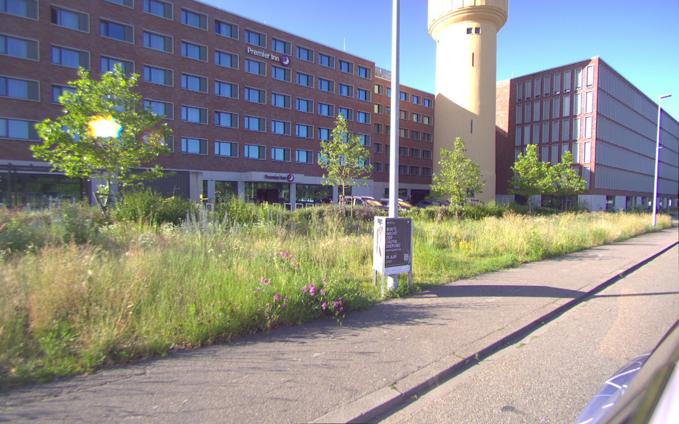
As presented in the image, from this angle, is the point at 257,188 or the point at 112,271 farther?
the point at 257,188

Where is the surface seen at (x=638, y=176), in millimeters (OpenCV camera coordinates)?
(53068, -5224, 61439)

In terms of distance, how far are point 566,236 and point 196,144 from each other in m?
32.5

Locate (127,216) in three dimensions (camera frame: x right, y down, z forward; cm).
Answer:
(-607, 23, 1026)

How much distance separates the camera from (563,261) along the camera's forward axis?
9.18 meters

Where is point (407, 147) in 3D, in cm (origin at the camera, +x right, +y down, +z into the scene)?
(1259, -1004, 6049)

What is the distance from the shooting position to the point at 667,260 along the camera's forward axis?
33.7ft

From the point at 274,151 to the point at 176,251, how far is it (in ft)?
116

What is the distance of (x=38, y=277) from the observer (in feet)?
13.5

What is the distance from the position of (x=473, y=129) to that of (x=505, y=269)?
44.4 metres

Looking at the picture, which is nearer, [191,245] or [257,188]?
[191,245]

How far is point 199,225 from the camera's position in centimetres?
850

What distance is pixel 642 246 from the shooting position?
13.0 m

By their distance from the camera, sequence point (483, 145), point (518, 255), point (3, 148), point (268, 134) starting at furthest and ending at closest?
point (483, 145) → point (268, 134) → point (3, 148) → point (518, 255)

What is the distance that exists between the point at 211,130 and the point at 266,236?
29.8 meters

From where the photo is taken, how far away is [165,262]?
532 centimetres

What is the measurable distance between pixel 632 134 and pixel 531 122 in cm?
1909

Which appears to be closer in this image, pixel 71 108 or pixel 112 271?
pixel 112 271

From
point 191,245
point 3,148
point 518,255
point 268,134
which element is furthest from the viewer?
point 268,134

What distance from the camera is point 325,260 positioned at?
822 centimetres

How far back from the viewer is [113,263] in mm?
5058

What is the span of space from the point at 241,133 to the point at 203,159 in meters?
5.00

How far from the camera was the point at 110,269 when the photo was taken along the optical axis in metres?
5.00
